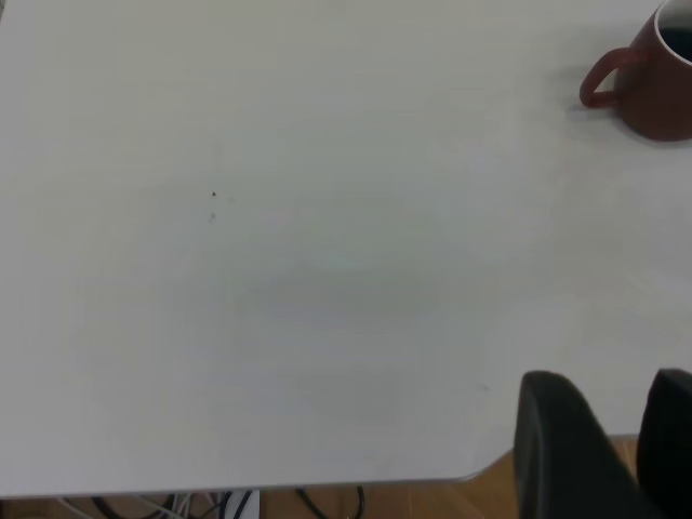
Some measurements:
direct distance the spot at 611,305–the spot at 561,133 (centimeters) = 16
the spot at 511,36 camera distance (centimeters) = 61
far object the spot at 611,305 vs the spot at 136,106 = spot at 136,106
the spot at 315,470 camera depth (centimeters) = 45
